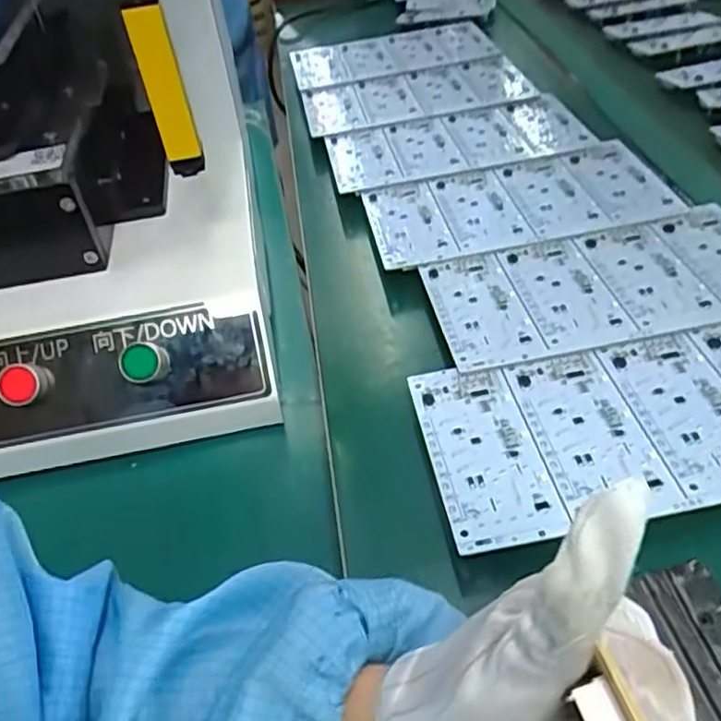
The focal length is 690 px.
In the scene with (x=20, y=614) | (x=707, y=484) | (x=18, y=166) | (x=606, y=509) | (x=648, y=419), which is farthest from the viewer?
(x=18, y=166)

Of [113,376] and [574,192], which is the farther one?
[574,192]

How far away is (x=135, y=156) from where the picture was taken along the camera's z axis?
1.850 ft

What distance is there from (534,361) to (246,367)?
0.197 metres

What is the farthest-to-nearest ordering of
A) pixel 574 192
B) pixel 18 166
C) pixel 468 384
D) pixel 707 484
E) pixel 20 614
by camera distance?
pixel 574 192 > pixel 18 166 > pixel 468 384 > pixel 707 484 > pixel 20 614

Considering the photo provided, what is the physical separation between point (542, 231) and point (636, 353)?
13.9cm

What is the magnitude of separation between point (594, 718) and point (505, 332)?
0.283m

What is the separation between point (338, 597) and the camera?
10.09 inches

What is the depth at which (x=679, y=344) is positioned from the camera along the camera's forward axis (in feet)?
1.333

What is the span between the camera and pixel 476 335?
1.422ft

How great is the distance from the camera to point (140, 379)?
472 mm

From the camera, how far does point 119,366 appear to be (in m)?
0.467

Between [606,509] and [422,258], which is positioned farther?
[422,258]

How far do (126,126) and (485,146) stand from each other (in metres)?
0.308

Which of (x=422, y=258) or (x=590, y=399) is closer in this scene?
(x=590, y=399)

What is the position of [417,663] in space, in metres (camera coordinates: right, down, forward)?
(0.020, 0.103, 0.237)

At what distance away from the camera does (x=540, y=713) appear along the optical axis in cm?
18.7

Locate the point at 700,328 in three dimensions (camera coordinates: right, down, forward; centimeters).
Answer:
(20.1, -1.9, 41.2)

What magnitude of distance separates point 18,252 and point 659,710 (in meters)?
0.479

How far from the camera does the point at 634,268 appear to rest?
1.522 feet

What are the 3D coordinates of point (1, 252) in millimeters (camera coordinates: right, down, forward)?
(-253, -76, 490)

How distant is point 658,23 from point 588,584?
2.635 ft

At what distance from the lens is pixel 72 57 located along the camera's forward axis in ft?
1.967
